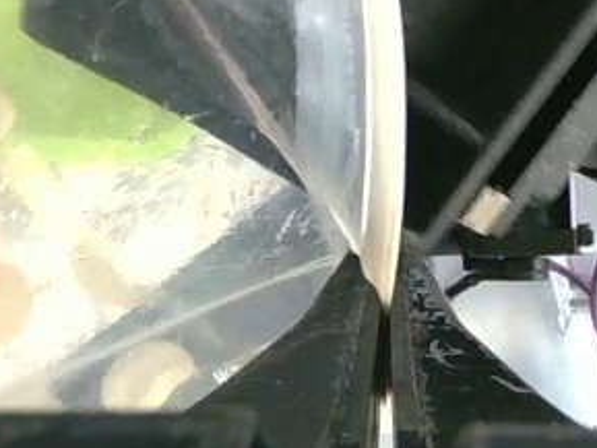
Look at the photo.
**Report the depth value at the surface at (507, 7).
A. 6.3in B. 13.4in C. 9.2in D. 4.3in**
A.

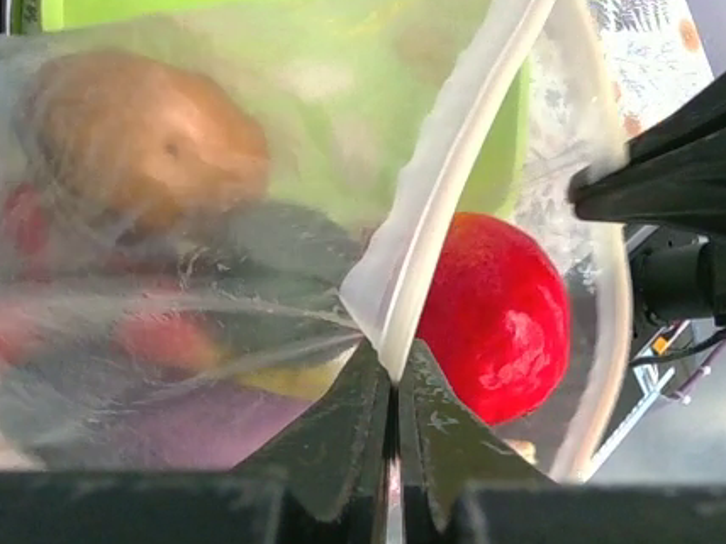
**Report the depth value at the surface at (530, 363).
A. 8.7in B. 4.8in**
A.

